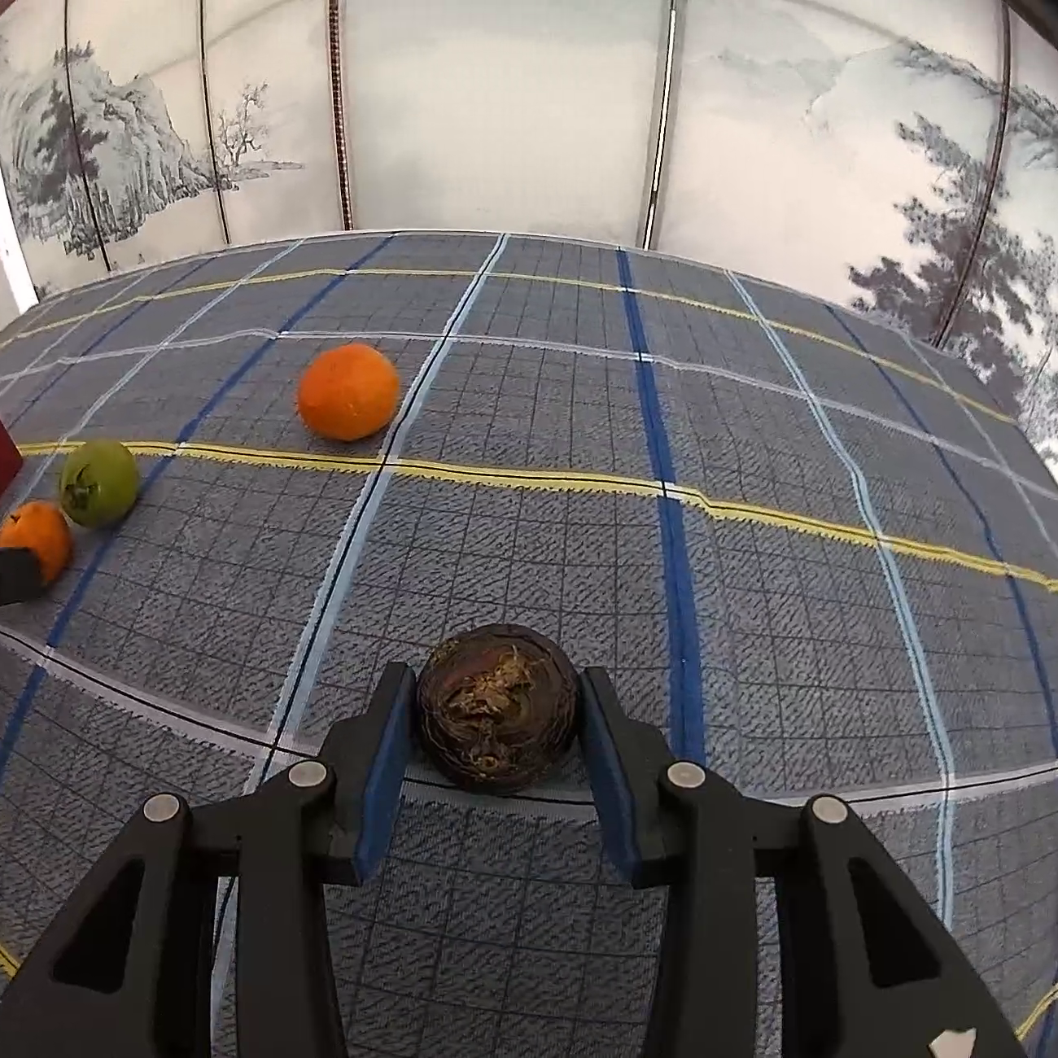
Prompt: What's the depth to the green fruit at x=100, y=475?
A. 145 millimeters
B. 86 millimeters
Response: A

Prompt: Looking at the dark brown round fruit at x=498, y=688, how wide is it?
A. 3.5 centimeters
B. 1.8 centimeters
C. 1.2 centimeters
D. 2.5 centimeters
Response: A

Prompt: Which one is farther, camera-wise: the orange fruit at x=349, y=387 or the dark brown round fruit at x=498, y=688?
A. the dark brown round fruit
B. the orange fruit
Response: B

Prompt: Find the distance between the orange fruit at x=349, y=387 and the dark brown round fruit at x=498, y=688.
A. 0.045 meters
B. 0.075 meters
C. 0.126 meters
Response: C

